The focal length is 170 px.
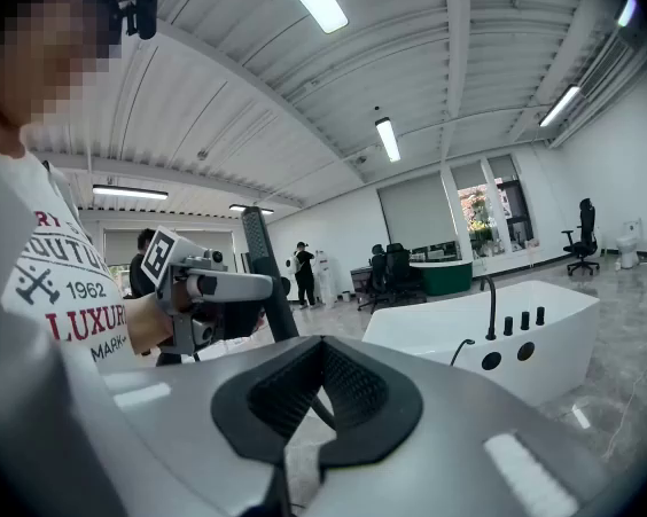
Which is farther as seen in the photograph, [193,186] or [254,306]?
[193,186]

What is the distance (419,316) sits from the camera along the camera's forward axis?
129.3 centimetres

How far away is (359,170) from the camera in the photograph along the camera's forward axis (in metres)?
3.464

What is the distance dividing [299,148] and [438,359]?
2.915m

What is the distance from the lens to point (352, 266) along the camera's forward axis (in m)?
4.295

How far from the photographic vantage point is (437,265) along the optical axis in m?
2.873

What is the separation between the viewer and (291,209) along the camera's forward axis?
4778 mm

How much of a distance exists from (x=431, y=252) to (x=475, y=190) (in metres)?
1.720

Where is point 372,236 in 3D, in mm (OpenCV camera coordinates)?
(1179, -524, 4044)

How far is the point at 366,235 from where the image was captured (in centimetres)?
410.1

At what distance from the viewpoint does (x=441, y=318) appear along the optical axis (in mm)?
1202

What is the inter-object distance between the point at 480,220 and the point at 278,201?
182.68 inches

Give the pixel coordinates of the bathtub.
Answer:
[550, 359]

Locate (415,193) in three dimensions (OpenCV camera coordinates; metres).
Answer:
(2.139, -1.505, 3.544)

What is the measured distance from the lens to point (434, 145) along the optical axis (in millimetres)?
2638

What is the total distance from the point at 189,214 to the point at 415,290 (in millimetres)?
5699

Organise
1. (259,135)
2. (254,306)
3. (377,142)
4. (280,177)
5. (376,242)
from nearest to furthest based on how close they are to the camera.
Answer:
1. (254,306)
2. (259,135)
3. (377,142)
4. (280,177)
5. (376,242)
